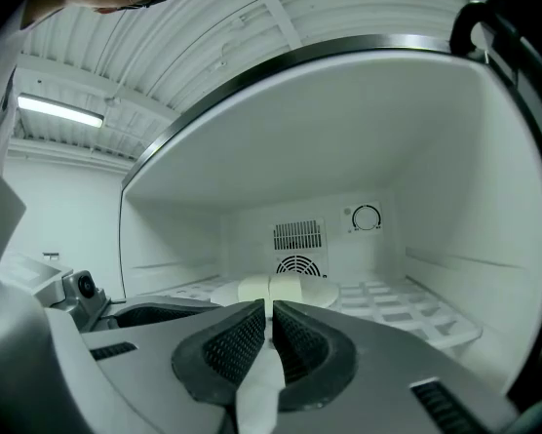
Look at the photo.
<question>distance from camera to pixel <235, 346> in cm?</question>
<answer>approximately 6.0 cm</answer>
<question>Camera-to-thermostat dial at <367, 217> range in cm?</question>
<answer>approximately 21.9 cm</answer>
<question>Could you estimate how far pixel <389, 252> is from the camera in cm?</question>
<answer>approximately 19.7 cm</answer>
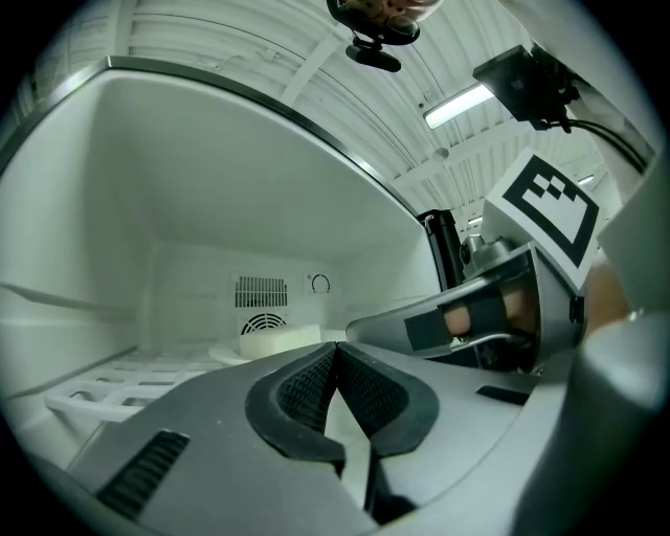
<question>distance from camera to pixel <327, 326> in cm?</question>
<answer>approximately 30.9 cm</answer>
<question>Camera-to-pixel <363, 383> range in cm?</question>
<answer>approximately 7.5 cm</answer>
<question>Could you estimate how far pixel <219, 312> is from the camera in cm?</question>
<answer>approximately 19.3 cm</answer>
